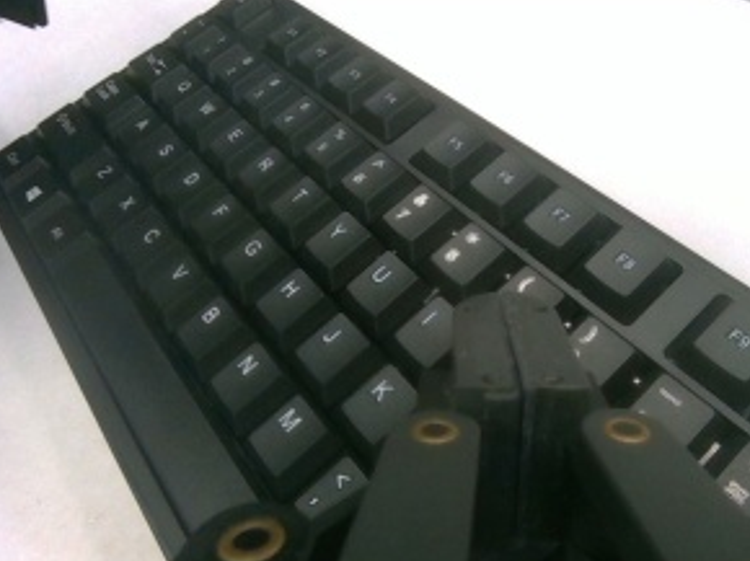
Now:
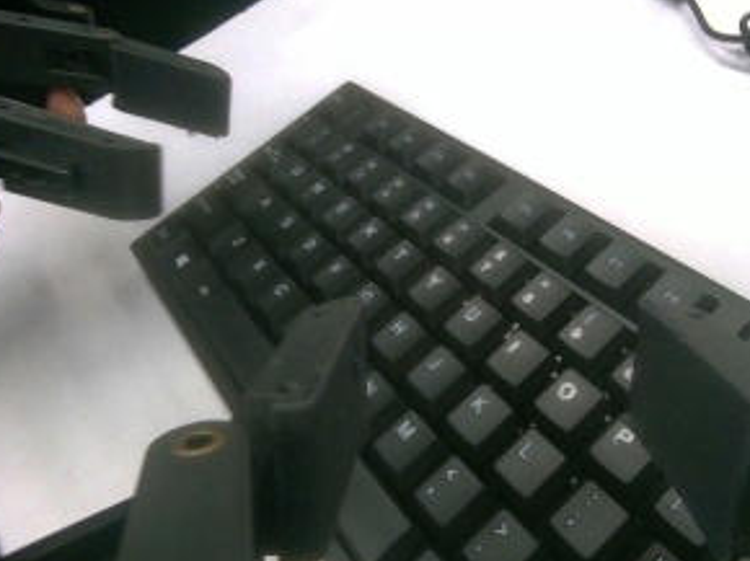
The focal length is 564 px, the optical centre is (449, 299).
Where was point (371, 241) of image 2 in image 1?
[265, 177]
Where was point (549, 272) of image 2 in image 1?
[477, 222]
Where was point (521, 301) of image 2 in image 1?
[442, 259]
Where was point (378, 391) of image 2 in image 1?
[263, 367]
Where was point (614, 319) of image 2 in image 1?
[556, 286]
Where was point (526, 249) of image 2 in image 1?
[452, 193]
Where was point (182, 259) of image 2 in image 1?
[33, 192]
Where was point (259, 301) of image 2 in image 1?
[125, 248]
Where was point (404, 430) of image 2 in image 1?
[288, 420]
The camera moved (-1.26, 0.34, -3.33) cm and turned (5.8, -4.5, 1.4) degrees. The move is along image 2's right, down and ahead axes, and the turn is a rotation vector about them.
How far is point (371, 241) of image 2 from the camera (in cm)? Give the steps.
Match in image 1: (265, 177)
Lens distortion: small
Corrected for the turn = (265, 177) rotated by (-5.8, 4.5, -1.4) degrees = (313, 242)
Parallax in x = 313 - 371 = -58 px
Pixels from centre = 313 - 449 = -136 px
Depth = (focal length * move right - pixels from centre * move ahead) / parallax = (564 * (-1.26) - (-136) * (-3.33)) / (-58) = (-710.64 - 452.88) / (-58) = -1163.52 / (-58) = 20.1 cm
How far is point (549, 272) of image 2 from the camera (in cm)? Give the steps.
Match in image 1: (477, 222)
Lens distortion: small
Corrected for the turn = (477, 222) rotated by (-5.8, 4.5, -1.4) degrees = (520, 278)
Parallax in x = 520 - 549 = -29 px
Pixels from centre = 520 - 449 = 71 px
Depth = (focal length * move right - pixels from centre * move ahead) / parallax = (564 * (-1.26) - 71 * (-3.33)) / (-29) = (-710.64 - (-236.43)) / (-29) = -474.21 / (-29) = 16.4 cm
